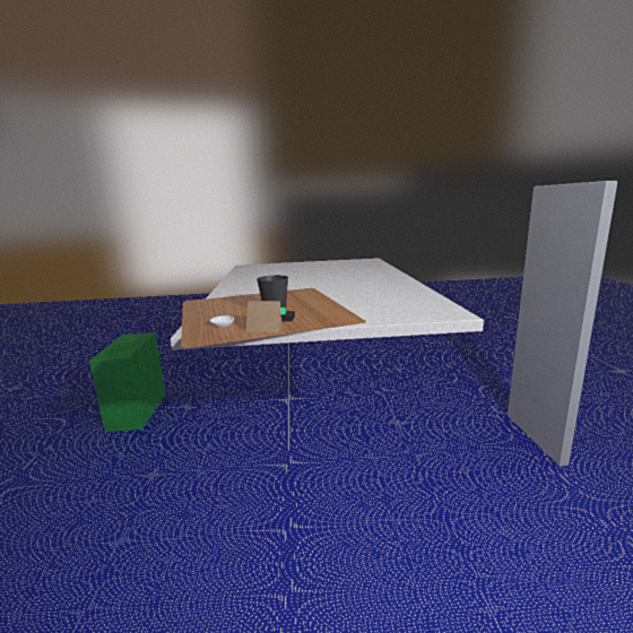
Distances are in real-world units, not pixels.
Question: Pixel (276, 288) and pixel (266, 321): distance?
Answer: About 133 mm.

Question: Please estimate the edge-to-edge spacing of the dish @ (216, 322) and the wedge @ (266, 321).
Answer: About 49 mm.

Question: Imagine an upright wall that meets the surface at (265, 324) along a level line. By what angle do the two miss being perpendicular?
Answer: About 63 deg.

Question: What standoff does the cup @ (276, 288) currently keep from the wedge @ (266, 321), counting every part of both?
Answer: About 97 mm.

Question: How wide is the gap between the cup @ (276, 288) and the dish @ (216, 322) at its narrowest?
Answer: About 96 mm.

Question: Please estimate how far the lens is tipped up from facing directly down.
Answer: About 74 deg.

